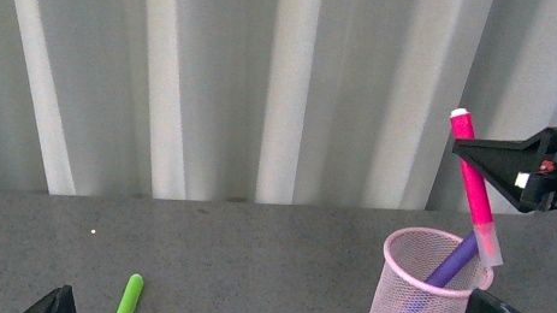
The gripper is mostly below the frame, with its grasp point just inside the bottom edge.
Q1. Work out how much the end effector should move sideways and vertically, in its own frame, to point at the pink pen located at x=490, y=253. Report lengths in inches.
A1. To line the gripper up with the pink pen located at x=490, y=253 in its own frame, it should move 7.7 inches right and 5.6 inches down.

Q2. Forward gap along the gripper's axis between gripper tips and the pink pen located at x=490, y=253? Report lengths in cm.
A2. The approach-axis offset between the TCP and the pink pen located at x=490, y=253 is 21.9 centimeters.

